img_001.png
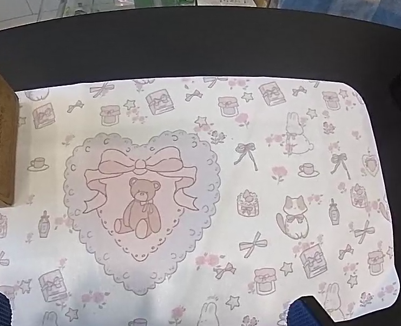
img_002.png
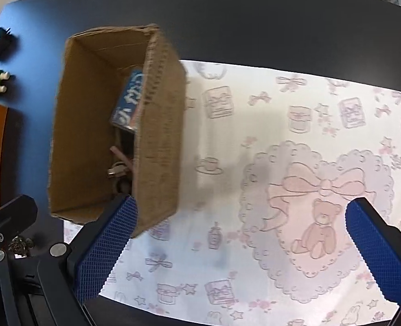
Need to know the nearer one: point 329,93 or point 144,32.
Looks like point 144,32.

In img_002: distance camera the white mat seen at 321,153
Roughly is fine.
The camera is 31 centimeters from the white mat seen at 321,153.

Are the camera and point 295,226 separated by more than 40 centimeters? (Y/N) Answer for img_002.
N

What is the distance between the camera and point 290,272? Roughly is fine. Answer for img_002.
Around 31 centimeters.

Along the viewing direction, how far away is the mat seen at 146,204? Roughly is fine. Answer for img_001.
The depth is 46 centimeters.

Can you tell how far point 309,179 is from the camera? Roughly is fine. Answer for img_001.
49 centimeters from the camera.

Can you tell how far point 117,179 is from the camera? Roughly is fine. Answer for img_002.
About 34 centimeters from the camera.

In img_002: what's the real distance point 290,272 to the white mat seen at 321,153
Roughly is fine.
My estimate is 17 centimeters.

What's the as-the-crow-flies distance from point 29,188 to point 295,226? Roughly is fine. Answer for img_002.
Straight line: 45 centimeters.

